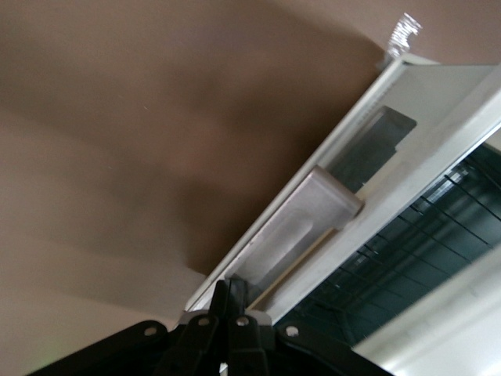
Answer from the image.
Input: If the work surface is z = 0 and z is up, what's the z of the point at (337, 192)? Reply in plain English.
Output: Measured up from the work surface, the point at (337, 192) is at 5.8 inches.
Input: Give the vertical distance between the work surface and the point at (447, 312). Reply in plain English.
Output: Measured up from the work surface, the point at (447, 312) is at 8.0 inches.
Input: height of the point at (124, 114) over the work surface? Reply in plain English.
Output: Relative to the work surface, the height of the point at (124, 114) is 0.0 inches.
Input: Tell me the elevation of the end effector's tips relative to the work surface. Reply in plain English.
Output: To bring its tips level with the work surface, the hand must descend 6.8 inches.
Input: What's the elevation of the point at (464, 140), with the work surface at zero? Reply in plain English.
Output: The point at (464, 140) is 6.2 inches above the work surface.
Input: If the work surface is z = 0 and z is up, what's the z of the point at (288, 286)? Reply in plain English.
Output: Relative to the work surface, the height of the point at (288, 286) is 6.2 inches.
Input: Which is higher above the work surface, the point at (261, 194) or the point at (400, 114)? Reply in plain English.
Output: The one that's higher is the point at (400, 114).
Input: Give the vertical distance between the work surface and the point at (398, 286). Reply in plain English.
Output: Measured up from the work surface, the point at (398, 286) is at 3.5 inches.
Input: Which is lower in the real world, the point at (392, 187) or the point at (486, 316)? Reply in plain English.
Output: Of the point at (392, 187) and the point at (486, 316), the point at (392, 187) is lower.
